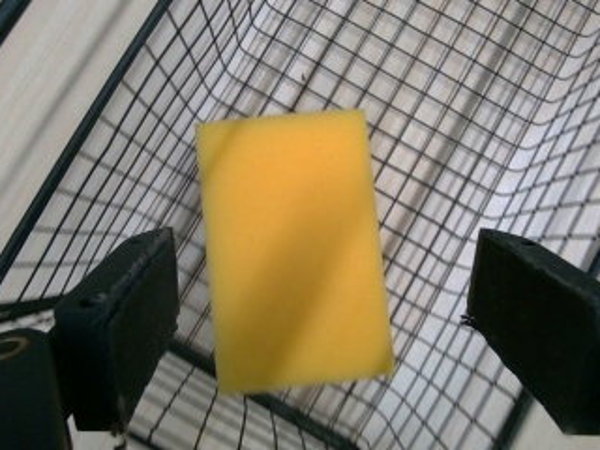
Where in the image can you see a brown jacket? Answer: Not in the image
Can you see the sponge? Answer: Yes
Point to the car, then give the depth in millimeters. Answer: Not in frame
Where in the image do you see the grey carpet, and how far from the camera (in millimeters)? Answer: No grey carpet visible
